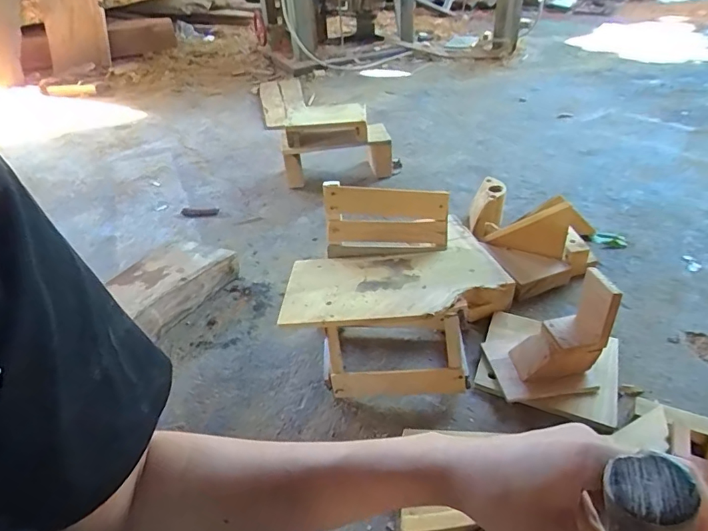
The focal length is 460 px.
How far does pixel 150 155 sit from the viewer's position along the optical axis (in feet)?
5.56

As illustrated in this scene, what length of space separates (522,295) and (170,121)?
5.732ft

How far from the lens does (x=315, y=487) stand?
28.9 cm

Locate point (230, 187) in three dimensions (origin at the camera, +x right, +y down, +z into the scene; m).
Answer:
(-0.387, -0.244, 1.446)

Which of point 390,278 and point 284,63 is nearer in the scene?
point 390,278

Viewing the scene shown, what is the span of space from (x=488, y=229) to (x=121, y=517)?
2.998ft

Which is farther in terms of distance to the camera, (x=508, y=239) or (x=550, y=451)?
(x=508, y=239)

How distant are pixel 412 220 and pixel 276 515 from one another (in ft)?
1.85

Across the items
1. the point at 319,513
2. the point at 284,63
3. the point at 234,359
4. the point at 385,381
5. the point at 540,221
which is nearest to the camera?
the point at 319,513

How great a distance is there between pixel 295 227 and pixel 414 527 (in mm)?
826

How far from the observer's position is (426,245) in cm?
79.8

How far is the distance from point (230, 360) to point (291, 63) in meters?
2.30

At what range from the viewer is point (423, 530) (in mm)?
567

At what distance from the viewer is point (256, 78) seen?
2561 millimetres

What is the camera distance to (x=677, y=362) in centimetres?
80.6

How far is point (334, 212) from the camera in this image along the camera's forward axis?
78.3 centimetres

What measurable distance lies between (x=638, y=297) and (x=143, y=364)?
0.97m

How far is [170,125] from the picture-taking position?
78.35 inches

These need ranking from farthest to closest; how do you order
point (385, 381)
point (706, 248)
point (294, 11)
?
point (294, 11) > point (706, 248) > point (385, 381)

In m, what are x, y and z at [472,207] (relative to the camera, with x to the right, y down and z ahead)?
(0.309, -0.152, 1.197)

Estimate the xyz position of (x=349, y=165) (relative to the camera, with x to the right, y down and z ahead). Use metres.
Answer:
(-0.015, -0.333, 1.527)

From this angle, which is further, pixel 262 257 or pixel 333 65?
pixel 333 65

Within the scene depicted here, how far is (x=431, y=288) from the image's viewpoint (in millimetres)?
696
